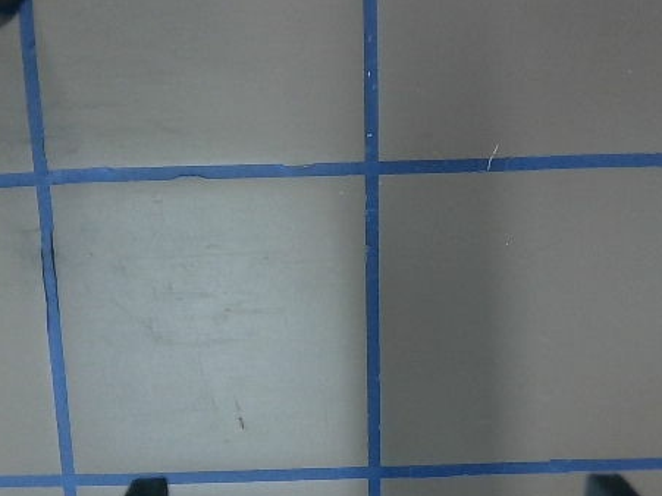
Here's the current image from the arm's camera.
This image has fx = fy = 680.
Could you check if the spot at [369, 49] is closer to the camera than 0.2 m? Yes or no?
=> no
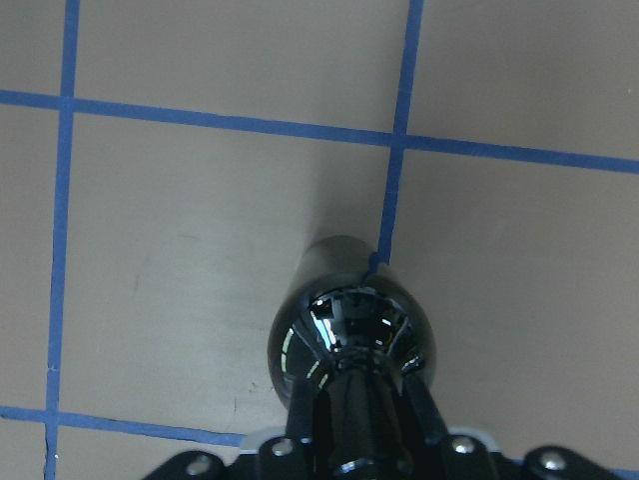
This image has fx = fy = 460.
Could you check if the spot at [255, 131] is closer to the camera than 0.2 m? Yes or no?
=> no
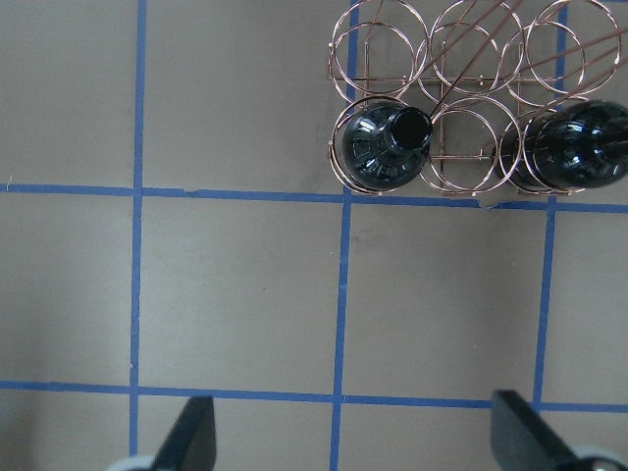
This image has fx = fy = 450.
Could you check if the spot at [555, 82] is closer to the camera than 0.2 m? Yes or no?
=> no
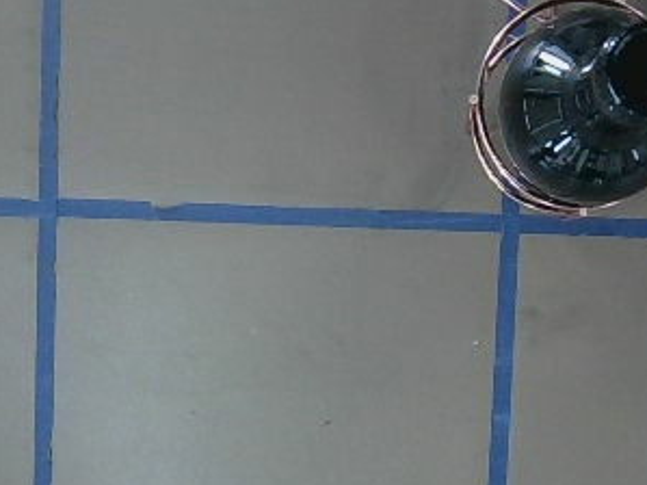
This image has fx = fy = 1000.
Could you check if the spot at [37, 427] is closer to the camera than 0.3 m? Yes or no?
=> no
